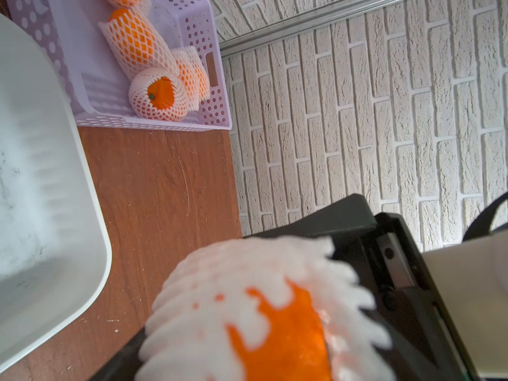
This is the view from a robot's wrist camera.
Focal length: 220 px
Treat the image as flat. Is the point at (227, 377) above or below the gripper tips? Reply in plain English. The point at (227, 377) appears below the gripper tips in the image.
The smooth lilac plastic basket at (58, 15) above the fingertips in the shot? Yep.
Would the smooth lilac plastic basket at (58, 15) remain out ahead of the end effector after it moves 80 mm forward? Yep.
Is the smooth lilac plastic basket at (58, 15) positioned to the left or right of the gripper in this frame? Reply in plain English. The side of the gripper that the smooth lilac plastic basket at (58, 15) is on is the left.
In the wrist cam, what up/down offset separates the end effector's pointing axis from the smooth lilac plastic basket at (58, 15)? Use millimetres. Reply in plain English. In the eye-in-hand camera, the up/down gap between the gripper's aim and the smooth lilac plastic basket at (58, 15) is 131 mm up.
